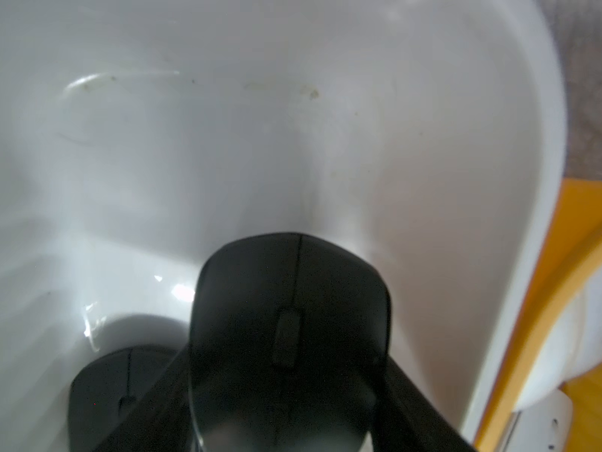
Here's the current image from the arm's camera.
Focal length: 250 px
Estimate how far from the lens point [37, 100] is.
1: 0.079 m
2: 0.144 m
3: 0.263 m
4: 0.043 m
1
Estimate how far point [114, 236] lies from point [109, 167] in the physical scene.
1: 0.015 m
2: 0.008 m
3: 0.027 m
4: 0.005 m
3
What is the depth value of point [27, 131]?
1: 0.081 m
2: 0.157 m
1
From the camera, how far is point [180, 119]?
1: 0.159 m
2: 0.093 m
2
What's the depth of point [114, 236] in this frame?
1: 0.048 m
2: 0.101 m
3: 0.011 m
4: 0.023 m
2
